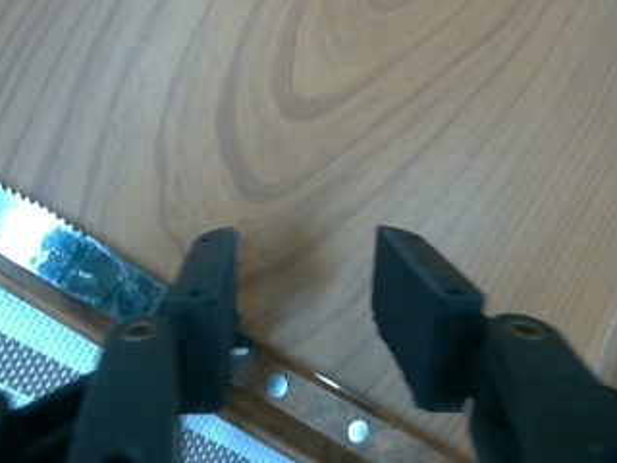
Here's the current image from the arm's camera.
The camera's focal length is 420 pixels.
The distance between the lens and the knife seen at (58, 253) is 10cm.
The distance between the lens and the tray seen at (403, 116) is 13cm.
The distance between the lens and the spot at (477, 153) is 14cm.
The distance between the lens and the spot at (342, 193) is 13cm.
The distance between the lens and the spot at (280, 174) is 12cm.
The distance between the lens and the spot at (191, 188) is 11cm.
